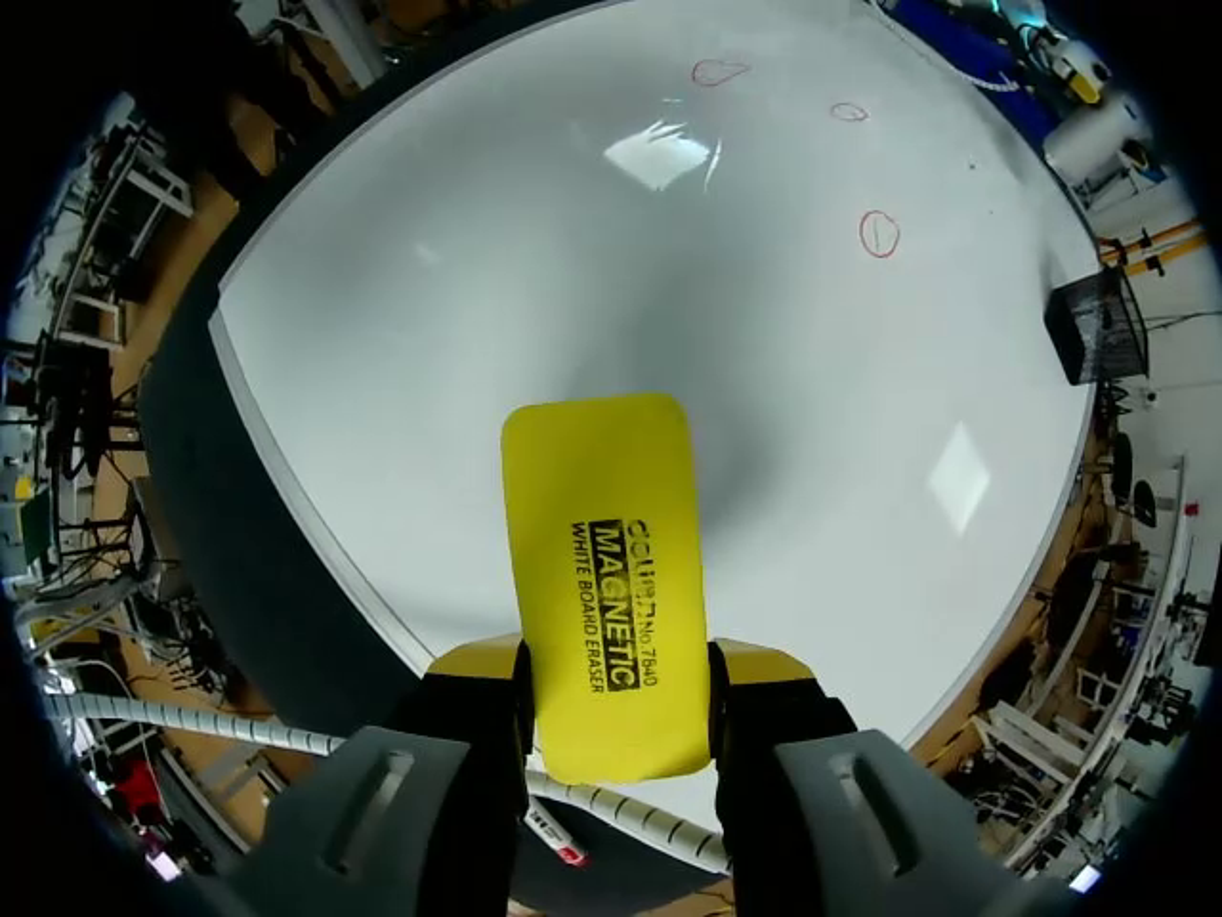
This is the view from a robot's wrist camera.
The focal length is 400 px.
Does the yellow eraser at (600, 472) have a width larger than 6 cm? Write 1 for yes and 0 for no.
0

